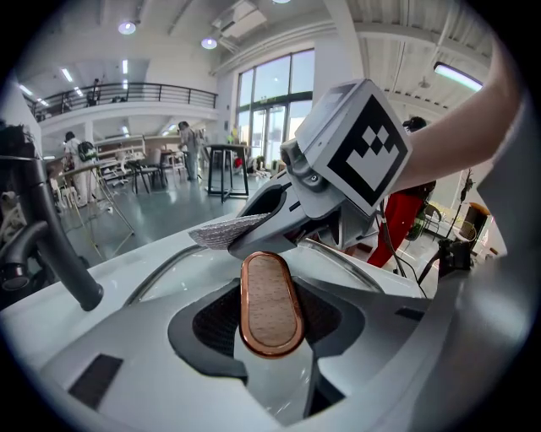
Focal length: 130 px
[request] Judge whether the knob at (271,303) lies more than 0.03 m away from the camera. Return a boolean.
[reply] true
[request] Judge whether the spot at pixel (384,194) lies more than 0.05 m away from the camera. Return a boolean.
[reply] true
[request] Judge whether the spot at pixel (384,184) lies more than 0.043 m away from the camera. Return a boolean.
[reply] true
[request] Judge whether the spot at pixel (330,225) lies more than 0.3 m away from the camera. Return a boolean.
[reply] false
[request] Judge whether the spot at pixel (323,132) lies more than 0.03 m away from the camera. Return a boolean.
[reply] true
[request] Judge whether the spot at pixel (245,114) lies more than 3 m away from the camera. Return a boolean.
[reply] true
